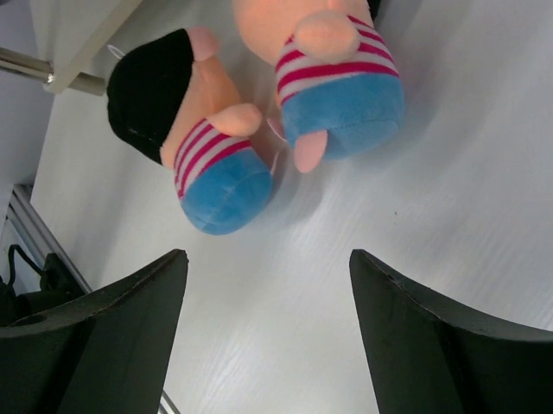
How much further along its pointing direction must the tool tip go to reach the level of the toy at [175, 107]? A rough figure will do.
142 mm more.

how far is the striped shirt at [300, 72] in front of gripper along the direction its pointing
A rough figure will do.
About 97 mm, forward only.

left/right distance from the fingertips to the toy at [175, 107]
A rough figure will do.
71 mm left, roughly.

What's the sideways correction so the jaws line up with the striped shirt at [300, 72]? A rough figure will do.
It's 17 mm right.

